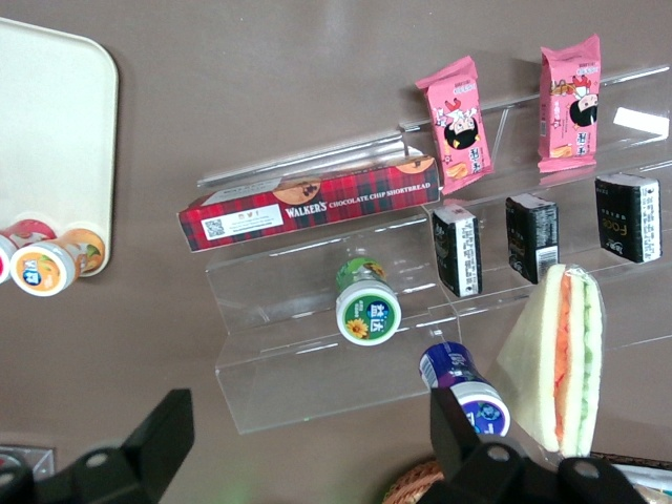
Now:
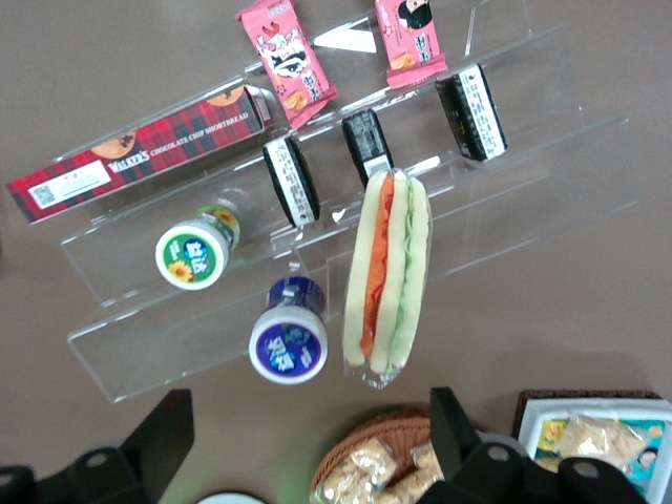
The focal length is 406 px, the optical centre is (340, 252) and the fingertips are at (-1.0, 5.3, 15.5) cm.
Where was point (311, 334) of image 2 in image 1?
[501, 413]
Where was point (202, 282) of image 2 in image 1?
[373, 340]
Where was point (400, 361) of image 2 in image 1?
[586, 450]
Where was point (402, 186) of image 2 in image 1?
[579, 281]
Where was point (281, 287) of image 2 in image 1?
[445, 353]
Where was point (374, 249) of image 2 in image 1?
[558, 339]
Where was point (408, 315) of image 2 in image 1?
[591, 407]
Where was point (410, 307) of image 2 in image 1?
[592, 399]
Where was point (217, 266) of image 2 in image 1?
[393, 327]
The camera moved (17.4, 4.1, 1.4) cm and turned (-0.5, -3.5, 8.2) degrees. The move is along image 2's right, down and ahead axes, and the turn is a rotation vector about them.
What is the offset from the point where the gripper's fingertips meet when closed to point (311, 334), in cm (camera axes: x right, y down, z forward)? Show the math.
In image 1: (501, 413)
Lens distortion: small
With the camera's turn undone = (501, 413) rotated by (0.5, 3.5, -8.2) degrees = (552, 386)
Shift in x = 552 - 311 = 241 px
Pixels from centre = 552 - 340 = 212 px
Depth = (focal length * move right - pixels from centre * move ahead) / shift = (406 * 17.4 - 212 * 1.4) / 241 = (7064.4 - 296.8) / 241 = 6767.6 / 241 = 28.1 cm
Right of the camera = (x - centre x) * depth / focal length = (311 - 340) * 28.1 / 406 = -2.0 cm
Down from the camera = (y - centre y) * depth / focal length = (334 - 252) * 28.1 / 406 = 5.7 cm
From the fingertips = (right, down, depth) - fingertips = (-2.0, 5.7, 28.1) - (-1.0, 5.3, 15.5) = (-1.0, 0.4, 12.6) cm
Is that point where the fingertips would close? no
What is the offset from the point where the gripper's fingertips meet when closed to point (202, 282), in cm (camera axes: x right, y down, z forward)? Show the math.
In image 1: (373, 340)
Lens distortion: small
With the camera's turn undone = (373, 340) rotated by (0.5, 3.5, -8.2) degrees = (410, 330)
Shift in x = 410 - 202 = 208 px
Pixels from centre = 410 - 340 = 70 px
Depth = (focal length * move right - pixels from centre * move ahead) / shift = (406 * 17.4 - 70 * 1.4) / 208 = (7064.4 - 98) / 208 = 6966.4 / 208 = 33.5 cm
Right of the camera = (x - centre x) * depth / focal length = (202 - 340) * 33.5 / 406 = -11.4 cm
Down from the camera = (y - centre y) * depth / focal length = (282 - 252) * 33.5 / 406 = 2.5 cm
From the fingertips = (right, down, depth) - fingertips = (-11.4, 2.5, 33.5) - (-1.0, 5.3, 15.5) = (-10.4, -2.8, 18.0) cm
Is that point where the fingertips would close? no
